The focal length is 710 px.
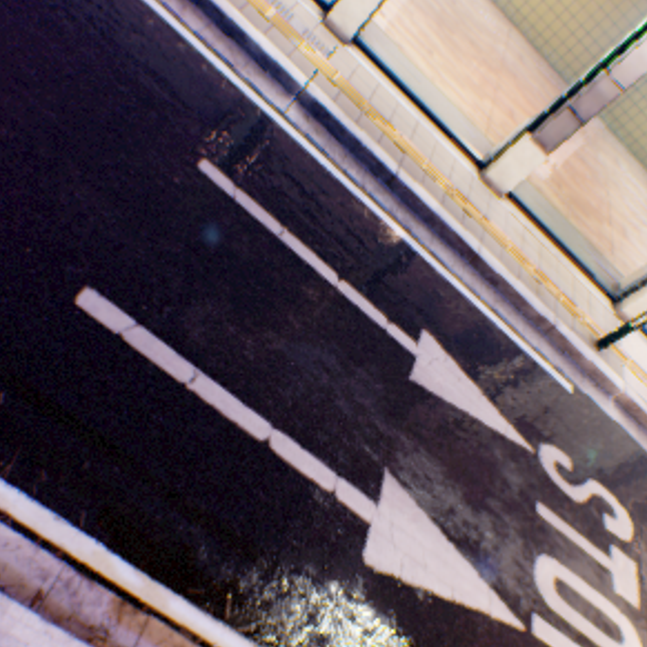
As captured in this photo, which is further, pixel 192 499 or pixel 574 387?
pixel 574 387

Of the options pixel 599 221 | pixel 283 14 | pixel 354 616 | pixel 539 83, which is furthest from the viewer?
pixel 539 83

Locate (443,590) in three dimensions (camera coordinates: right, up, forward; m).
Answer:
(0.95, -2.11, 5.44)

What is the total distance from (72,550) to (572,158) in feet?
39.7

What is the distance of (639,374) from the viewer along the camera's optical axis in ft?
32.3

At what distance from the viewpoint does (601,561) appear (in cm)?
711

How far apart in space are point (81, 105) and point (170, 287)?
1.73 meters

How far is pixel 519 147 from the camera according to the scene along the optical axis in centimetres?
950

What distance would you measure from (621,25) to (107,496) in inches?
592

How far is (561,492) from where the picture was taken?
734 centimetres

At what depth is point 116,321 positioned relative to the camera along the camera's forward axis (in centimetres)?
488

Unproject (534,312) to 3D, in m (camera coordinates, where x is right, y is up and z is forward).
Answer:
(2.63, 0.11, 8.88)

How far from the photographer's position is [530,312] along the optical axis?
350 inches

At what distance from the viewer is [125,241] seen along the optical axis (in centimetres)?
535

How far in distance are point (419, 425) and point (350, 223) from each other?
234 cm

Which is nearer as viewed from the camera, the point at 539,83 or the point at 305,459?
the point at 305,459

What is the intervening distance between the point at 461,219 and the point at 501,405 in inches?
99.7

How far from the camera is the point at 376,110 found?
8941 millimetres

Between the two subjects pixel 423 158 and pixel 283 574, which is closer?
pixel 283 574

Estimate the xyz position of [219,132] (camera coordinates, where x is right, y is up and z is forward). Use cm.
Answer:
(-99, 177, 689)

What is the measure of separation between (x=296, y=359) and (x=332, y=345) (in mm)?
502

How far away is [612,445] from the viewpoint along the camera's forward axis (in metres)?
8.67

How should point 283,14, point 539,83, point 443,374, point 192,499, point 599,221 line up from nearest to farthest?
point 192,499 < point 443,374 < point 283,14 < point 599,221 < point 539,83
